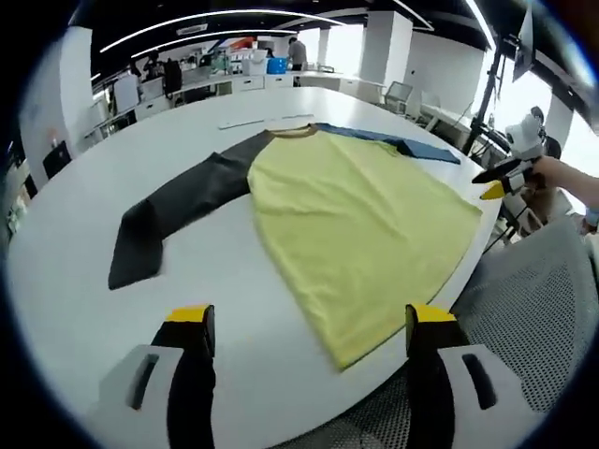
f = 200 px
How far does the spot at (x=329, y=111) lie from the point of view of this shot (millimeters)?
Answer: ~609 millimeters
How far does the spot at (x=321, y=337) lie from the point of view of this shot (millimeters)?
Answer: ~144 millimeters
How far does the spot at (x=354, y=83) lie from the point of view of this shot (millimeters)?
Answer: ~2579 millimeters
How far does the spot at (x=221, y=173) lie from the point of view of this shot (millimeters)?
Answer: ~291 millimeters
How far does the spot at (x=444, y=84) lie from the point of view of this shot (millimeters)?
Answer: ~2866 millimeters
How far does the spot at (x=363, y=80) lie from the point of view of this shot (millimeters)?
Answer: ~2650 millimeters
